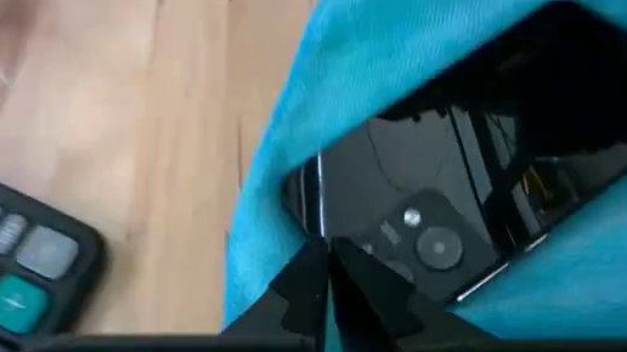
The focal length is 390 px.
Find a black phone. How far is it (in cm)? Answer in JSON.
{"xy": [447, 186], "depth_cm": 15.2}
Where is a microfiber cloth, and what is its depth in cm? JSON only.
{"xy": [363, 52], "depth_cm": 18.6}
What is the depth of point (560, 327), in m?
0.123
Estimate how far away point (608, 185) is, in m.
0.141
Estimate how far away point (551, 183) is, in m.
0.146
